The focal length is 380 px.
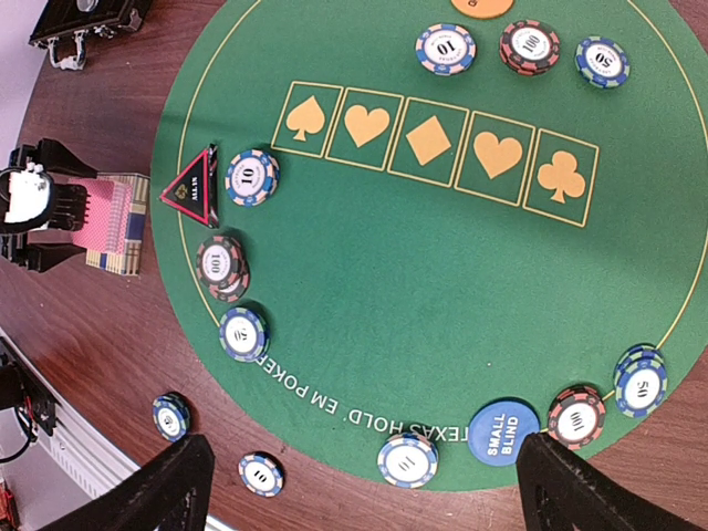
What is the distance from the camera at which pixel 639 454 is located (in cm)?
19.3

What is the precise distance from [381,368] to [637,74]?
279mm

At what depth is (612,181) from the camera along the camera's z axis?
202 millimetres

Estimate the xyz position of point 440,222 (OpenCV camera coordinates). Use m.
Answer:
(0.051, -0.025, 0.233)

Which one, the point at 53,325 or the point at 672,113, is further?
the point at 53,325

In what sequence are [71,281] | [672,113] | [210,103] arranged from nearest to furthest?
[672,113] → [210,103] → [71,281]

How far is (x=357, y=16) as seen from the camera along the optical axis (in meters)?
0.25

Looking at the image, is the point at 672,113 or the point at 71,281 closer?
the point at 672,113

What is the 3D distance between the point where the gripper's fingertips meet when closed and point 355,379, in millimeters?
157

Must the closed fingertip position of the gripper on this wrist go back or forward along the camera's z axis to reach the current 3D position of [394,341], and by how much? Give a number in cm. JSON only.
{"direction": "forward", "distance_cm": 14.8}

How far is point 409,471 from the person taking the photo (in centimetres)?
22.2

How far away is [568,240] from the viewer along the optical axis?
211 millimetres

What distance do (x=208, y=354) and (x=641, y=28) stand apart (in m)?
0.43

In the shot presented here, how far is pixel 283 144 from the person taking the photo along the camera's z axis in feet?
0.86

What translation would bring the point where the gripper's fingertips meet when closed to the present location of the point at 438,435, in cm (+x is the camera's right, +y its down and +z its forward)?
(5.2, 6.2, 13.9)

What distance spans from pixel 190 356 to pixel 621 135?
367 millimetres

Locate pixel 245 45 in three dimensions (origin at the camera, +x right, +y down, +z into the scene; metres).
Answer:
(-0.098, -0.185, 0.274)

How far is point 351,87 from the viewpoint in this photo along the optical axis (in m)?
0.25

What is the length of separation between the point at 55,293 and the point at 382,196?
0.41 metres

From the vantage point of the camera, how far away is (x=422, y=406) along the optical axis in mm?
235

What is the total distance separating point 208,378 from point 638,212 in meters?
0.34

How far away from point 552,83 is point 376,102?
4.86 inches

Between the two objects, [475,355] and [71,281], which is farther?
[71,281]

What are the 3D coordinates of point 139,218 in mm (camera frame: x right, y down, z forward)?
(-197, -39, 296)

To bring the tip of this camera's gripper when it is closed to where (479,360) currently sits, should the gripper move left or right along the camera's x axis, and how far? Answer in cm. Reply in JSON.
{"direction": "right", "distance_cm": 7.5}

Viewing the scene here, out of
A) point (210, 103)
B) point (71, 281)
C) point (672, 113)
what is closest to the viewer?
point (672, 113)

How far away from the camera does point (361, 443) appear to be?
0.24 meters
